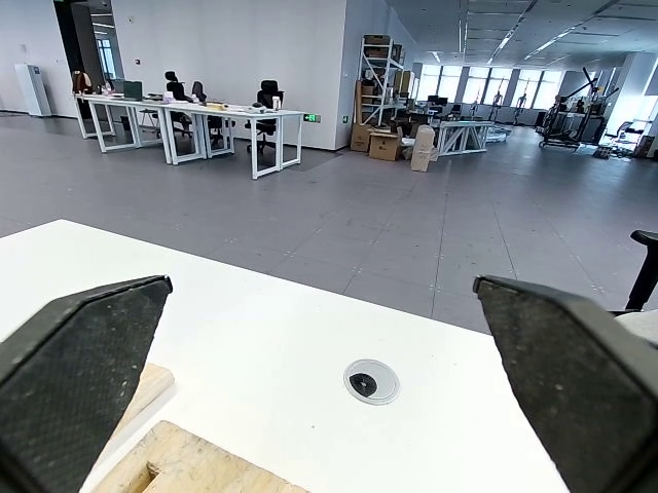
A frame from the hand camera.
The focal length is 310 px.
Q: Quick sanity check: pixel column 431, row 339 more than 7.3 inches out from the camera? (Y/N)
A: Y
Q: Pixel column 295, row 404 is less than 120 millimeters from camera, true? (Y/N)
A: N
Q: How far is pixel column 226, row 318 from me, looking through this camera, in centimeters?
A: 39.7 centimeters
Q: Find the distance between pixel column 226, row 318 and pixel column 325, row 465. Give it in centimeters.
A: 21.4 centimeters
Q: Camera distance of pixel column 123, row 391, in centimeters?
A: 7.4 centimeters
